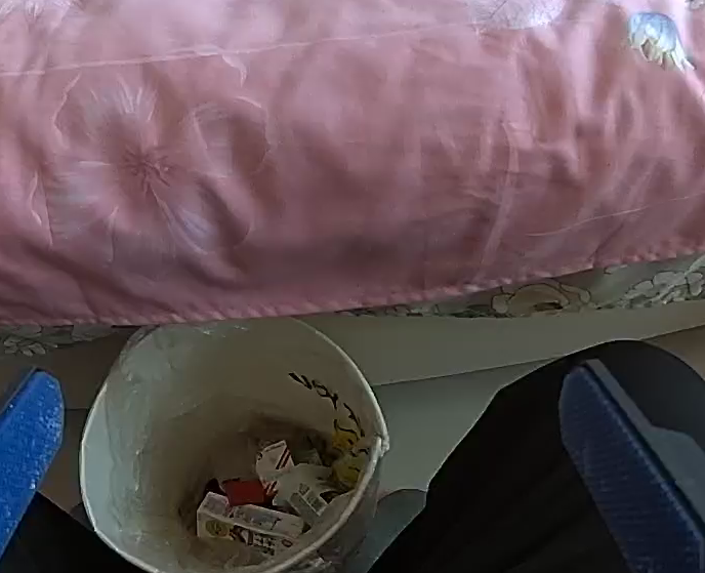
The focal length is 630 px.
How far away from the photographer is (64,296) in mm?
392

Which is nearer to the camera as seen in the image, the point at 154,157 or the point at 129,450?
the point at 154,157

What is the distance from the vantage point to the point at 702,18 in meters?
0.37

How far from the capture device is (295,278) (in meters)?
0.41

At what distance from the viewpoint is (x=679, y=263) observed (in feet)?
1.50

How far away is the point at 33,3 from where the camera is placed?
0.40m

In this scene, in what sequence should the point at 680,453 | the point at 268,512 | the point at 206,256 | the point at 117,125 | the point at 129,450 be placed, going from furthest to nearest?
1. the point at 268,512
2. the point at 129,450
3. the point at 206,256
4. the point at 117,125
5. the point at 680,453

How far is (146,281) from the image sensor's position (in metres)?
0.39

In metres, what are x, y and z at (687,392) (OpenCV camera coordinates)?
(0.186, 0.064, 0.314)

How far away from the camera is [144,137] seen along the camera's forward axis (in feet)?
1.13

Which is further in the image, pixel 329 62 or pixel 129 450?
pixel 129 450

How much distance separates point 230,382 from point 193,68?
0.37 metres

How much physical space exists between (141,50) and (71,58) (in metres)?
0.05

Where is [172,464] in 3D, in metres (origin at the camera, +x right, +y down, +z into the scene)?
(-0.189, 0.196, 0.642)

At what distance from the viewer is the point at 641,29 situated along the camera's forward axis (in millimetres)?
357

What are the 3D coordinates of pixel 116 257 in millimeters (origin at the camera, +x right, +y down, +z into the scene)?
(-145, -15, 370)

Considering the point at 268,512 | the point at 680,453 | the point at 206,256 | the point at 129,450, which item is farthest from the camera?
the point at 268,512

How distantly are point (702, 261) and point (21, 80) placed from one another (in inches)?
21.37

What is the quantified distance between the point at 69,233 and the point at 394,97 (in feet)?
0.69

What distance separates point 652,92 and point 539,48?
0.259ft

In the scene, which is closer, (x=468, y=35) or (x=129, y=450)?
(x=468, y=35)

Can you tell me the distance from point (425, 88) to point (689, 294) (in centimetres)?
35.9

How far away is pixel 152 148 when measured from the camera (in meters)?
0.35
